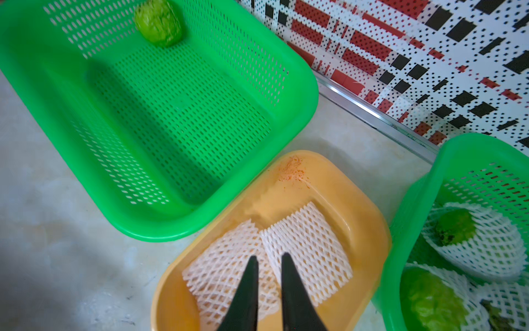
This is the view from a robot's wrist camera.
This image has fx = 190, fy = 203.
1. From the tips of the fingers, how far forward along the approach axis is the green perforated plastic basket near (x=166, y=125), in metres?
Something like 0.23 metres.
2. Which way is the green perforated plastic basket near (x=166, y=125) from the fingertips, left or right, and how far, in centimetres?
That's 16 centimetres to the left.
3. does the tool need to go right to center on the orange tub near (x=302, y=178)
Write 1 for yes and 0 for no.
1
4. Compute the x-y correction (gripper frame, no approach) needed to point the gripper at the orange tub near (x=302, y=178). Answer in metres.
Move 0.05 metres to the right and 0.06 metres down.
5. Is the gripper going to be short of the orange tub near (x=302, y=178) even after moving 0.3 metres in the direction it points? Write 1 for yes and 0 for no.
0
